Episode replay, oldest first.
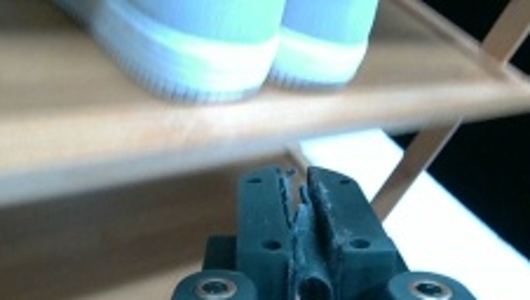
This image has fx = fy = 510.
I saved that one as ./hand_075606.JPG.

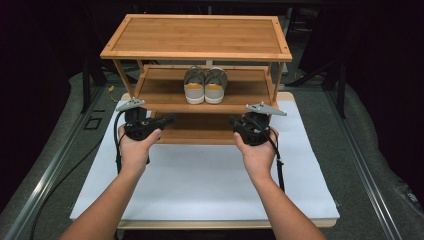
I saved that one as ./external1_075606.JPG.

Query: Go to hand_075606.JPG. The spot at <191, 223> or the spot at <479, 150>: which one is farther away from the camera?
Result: the spot at <479, 150>
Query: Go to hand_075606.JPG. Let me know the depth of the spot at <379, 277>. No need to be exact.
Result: around 8 centimetres
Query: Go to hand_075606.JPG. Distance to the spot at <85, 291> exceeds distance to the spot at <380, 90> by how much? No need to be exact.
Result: around 7 centimetres
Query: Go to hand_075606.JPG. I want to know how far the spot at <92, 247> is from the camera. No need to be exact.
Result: around 35 centimetres
